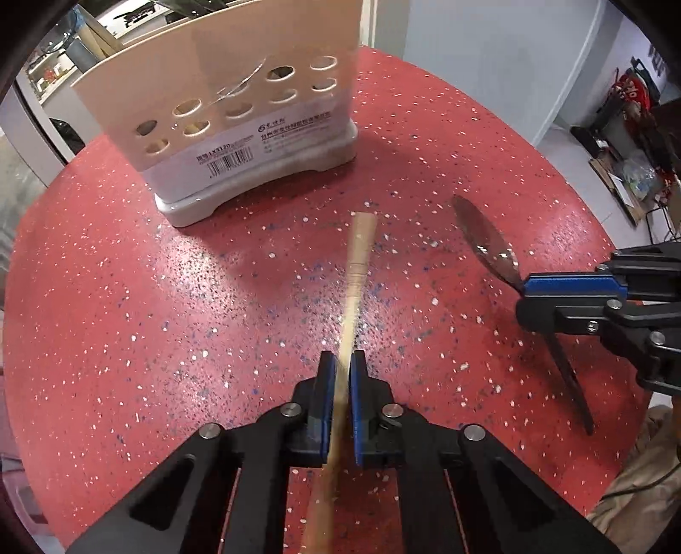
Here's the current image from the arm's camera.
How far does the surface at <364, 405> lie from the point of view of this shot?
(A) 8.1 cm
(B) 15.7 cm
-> A
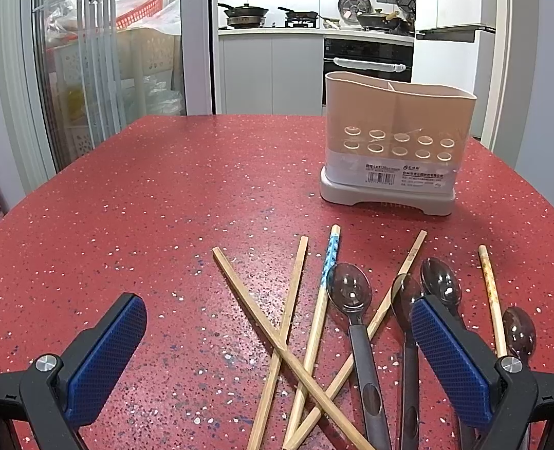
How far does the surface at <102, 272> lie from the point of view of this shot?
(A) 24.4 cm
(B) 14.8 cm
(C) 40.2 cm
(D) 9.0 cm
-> A
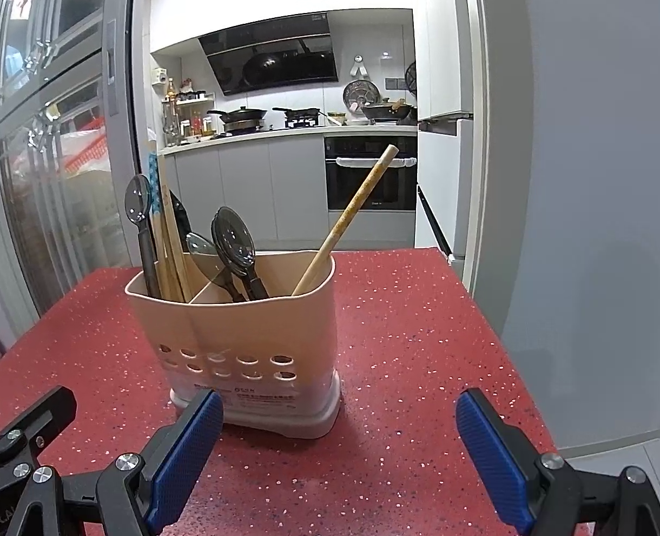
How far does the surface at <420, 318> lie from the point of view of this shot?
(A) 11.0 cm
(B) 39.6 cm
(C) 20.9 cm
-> B
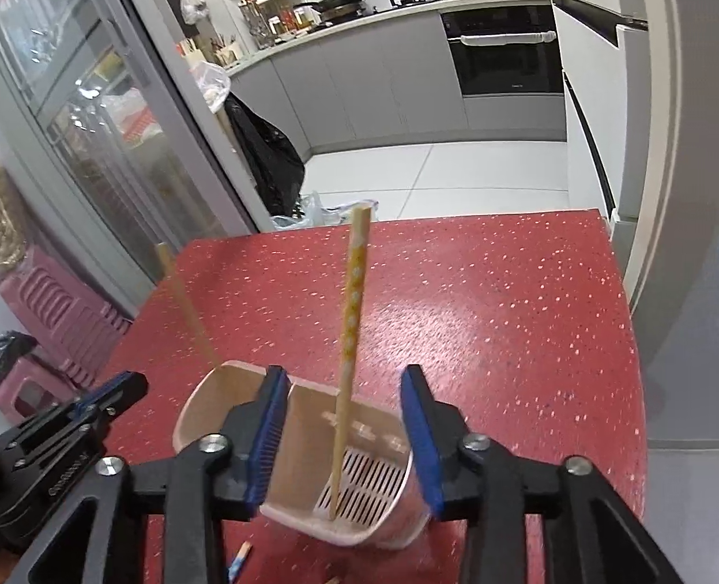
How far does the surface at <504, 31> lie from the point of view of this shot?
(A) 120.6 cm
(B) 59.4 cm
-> A
